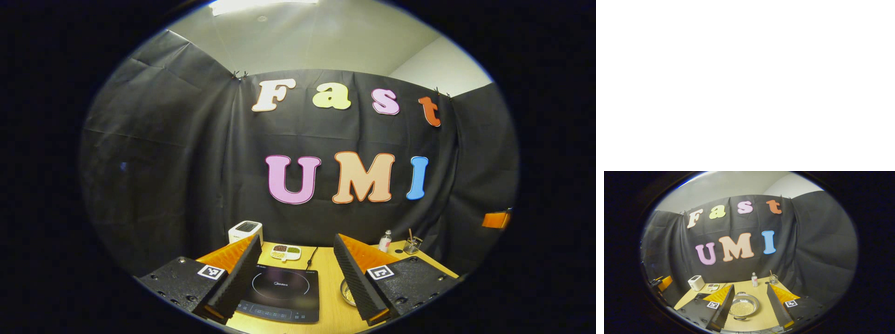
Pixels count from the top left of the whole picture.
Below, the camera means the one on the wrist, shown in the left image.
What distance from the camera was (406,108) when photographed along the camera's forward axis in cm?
71.5

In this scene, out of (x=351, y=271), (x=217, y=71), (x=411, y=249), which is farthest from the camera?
(x=217, y=71)

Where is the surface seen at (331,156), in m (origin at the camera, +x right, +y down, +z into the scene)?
(0.171, -0.080, 0.752)

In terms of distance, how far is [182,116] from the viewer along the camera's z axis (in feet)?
1.762

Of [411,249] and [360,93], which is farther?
[360,93]

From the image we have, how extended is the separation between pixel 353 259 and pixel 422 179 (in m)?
0.952

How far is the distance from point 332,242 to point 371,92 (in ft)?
3.489

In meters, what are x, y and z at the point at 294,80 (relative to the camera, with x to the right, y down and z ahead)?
(-0.031, -0.695, 0.833)

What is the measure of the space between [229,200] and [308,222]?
1.580 ft

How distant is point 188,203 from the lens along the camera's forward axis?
22.62 inches

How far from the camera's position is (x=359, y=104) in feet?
2.484

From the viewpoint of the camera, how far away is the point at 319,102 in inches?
31.05

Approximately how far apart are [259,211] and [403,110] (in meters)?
1.158

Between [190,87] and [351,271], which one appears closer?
[351,271]

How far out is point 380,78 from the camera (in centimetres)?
74.4

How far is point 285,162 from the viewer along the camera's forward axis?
0.782m

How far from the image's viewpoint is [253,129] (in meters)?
0.834

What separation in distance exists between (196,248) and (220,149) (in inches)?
26.76

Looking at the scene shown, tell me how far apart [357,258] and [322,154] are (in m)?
0.693

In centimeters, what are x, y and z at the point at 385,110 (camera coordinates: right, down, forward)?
(53.5, -42.0, 72.9)

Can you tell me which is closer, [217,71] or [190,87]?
[190,87]

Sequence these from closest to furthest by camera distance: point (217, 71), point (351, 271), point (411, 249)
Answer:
point (351, 271) → point (411, 249) → point (217, 71)

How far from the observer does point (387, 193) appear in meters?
0.713
